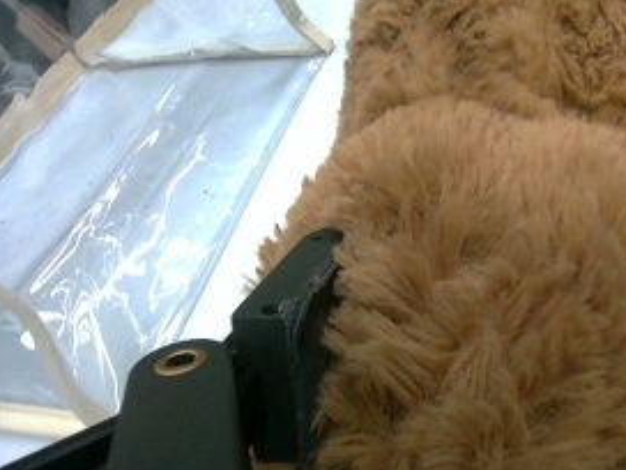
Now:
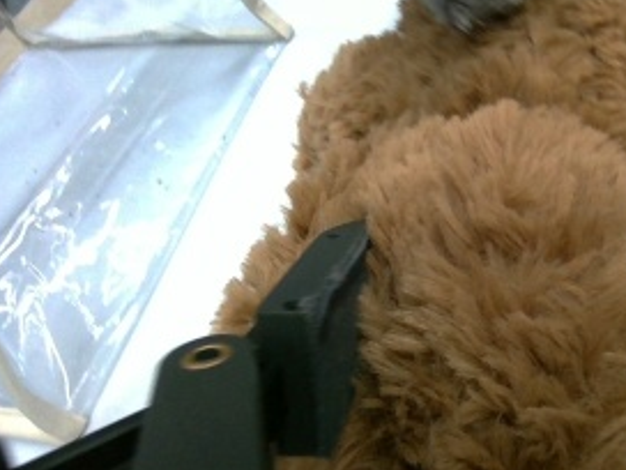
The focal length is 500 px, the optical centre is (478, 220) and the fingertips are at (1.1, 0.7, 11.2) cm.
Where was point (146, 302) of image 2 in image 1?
[189, 313]
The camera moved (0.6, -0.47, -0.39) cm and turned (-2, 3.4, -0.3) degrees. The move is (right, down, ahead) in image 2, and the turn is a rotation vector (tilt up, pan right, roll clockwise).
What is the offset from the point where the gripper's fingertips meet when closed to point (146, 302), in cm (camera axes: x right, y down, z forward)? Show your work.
Same point in image 1: (189, 313)
Lens distortion: small
With the camera's turn undone = (189, 313) rotated by (2, -3.4, 0.3) degrees = (149, 297)
Disparity in y = 297 − 302 = -5 px, too small to triangulate
Depth ≈ 22.9 cm
Right of the camera ≈ -15.4 cm
Down from the camera ≈ 3.8 cm
Offset = (right, down, depth) − fingertips = (-15.4, 3.8, 22.9) − (1.1, 0.7, 11.2) = (-16.5, 3.1, 11.7) cm
Is that point where the fingertips would close? no
